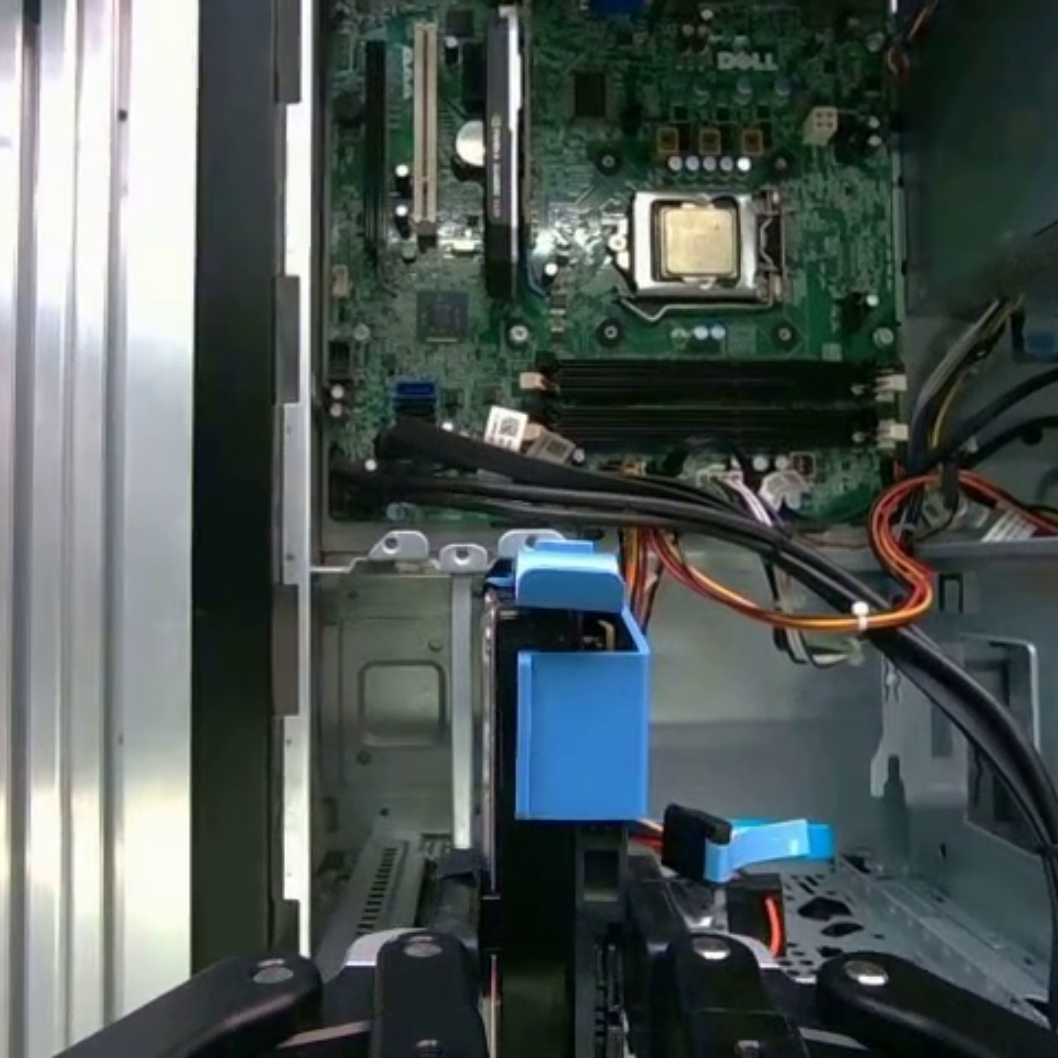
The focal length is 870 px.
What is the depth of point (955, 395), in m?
0.38
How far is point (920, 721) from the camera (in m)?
0.32
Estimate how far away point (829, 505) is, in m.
0.37
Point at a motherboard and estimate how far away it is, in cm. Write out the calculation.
Pixel: (609, 210)
Opposite edges: (329, 261), (895, 261)
Size in the image = 895 - 329 = 566 px
Physical size ≈ 24.3 cm
Depth = focal length × physical size / size in the image = 870 × 24.3 / 566 = 37.4 cm
